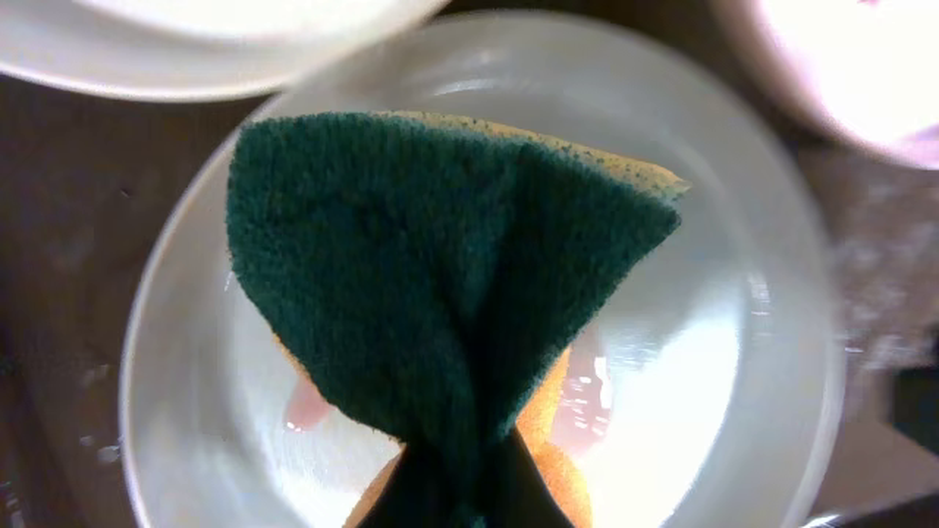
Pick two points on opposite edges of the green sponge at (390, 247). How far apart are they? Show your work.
Physical size ≈ 5.7 cm
Opposite edges: (237, 146), (556, 356)
Size in pixels = √((556 - 237)² + (356 - 146)²) = 382 px
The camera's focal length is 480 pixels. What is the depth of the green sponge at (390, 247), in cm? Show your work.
Distance = focal length · physical size / size in pixels = 480 · 5.7 / 382 = 7.2 cm
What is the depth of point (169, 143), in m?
0.118
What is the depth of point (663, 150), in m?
0.144
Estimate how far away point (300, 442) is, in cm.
13.1
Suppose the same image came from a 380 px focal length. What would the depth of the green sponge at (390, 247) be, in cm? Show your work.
Distance = focal length · physical size / size in pixels = 380 · 5.7 / 382 = 5.7 cm
